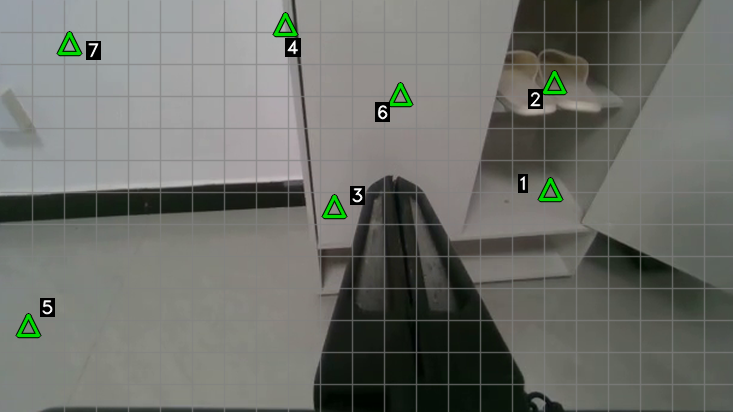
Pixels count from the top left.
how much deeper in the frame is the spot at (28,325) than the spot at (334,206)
About 0.118m.
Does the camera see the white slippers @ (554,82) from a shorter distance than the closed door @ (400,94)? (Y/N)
N
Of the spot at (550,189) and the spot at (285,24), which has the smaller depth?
The closer one is the spot at (285,24).
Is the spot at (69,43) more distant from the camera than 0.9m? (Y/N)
N
